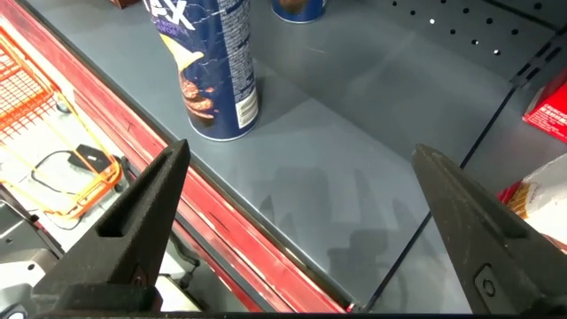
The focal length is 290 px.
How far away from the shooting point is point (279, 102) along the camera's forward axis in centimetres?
28.4

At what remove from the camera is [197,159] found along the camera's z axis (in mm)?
252

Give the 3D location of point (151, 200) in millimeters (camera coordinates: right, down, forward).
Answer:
(-38, 13, 84)

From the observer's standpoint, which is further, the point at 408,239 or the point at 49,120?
the point at 49,120

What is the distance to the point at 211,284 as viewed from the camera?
1.003m

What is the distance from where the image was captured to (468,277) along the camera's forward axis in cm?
8.4

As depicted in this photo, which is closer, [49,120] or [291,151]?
[291,151]

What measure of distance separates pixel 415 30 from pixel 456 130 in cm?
14.2

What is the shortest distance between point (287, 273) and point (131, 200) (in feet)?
0.520

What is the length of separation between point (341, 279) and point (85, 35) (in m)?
0.371

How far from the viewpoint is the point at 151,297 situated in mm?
65

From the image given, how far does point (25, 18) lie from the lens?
13.77 inches

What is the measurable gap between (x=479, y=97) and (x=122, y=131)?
1.228 ft

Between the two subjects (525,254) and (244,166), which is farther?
(244,166)

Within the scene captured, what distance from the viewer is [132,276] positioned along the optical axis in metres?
0.072

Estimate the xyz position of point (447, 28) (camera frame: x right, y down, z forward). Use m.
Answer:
(0.181, -0.142, 0.319)

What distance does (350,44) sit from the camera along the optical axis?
1.083ft

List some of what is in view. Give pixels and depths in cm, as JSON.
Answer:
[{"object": "orange cart", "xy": [26, 97], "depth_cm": 103.9}]
